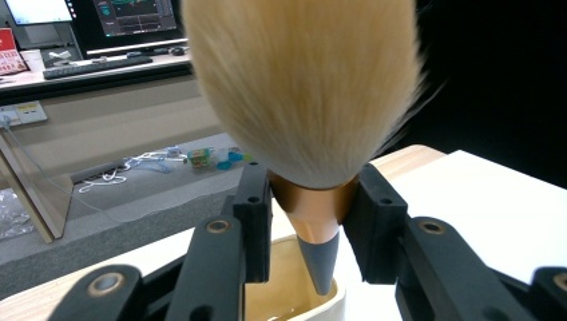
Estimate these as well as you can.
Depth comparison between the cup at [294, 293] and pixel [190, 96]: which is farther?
pixel [190, 96]
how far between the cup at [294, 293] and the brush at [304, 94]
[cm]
27.4
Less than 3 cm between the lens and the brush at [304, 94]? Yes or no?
No
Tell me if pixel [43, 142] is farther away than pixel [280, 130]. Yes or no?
Yes
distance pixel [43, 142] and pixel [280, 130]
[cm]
162.2
